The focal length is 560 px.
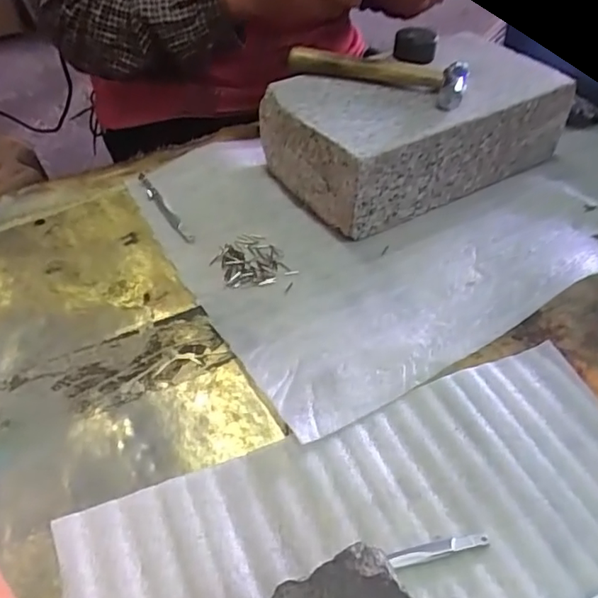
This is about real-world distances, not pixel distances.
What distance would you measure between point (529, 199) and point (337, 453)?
12.20 inches

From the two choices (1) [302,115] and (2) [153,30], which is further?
(2) [153,30]

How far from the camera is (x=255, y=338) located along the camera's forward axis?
14.97 inches

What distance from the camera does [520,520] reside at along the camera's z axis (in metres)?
0.296

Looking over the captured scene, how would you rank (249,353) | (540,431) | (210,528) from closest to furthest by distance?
(210,528), (540,431), (249,353)

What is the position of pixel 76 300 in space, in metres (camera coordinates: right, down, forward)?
(-0.162, 0.001, 0.409)

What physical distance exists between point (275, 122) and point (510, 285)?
9.17 inches

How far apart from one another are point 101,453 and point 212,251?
0.179 meters

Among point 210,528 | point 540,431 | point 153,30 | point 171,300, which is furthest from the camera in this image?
point 153,30

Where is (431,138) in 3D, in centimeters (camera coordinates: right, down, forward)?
(10.0, -12.1, 42.2)

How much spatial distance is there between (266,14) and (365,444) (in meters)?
0.464

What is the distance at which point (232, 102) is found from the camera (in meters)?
0.715

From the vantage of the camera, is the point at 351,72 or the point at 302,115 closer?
the point at 302,115

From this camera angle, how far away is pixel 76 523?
0.287 meters

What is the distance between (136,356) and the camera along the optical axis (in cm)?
37.4

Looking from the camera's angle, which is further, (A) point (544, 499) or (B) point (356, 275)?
(B) point (356, 275)

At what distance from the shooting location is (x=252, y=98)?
2.325ft

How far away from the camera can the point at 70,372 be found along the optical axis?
36.3 cm

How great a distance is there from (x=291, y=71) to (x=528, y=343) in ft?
0.997

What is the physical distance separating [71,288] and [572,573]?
0.362 m

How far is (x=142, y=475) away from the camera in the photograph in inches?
12.38

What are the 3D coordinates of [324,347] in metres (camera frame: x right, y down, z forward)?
(0.017, 0.032, 0.372)

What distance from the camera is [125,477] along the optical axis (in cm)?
31.2
